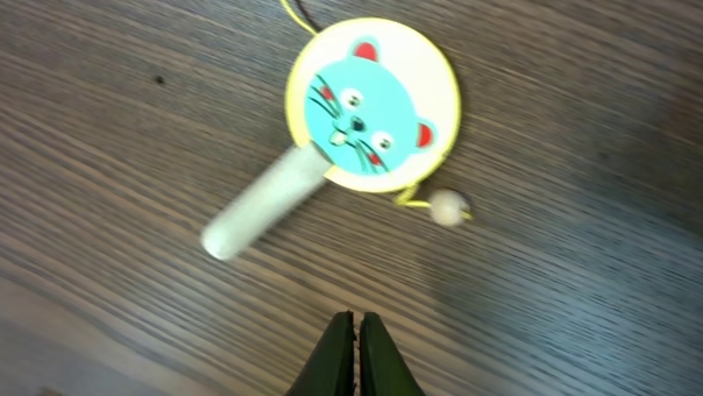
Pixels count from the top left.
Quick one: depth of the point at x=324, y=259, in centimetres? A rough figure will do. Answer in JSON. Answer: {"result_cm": 15}
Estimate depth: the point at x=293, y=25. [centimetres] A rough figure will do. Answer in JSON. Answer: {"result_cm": 11}
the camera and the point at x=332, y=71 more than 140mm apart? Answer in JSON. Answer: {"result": false}
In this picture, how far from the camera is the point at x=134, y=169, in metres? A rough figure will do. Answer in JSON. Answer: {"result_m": 0.15}
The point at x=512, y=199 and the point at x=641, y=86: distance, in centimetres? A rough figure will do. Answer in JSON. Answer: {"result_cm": 5}
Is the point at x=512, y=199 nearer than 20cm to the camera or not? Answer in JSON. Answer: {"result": true}
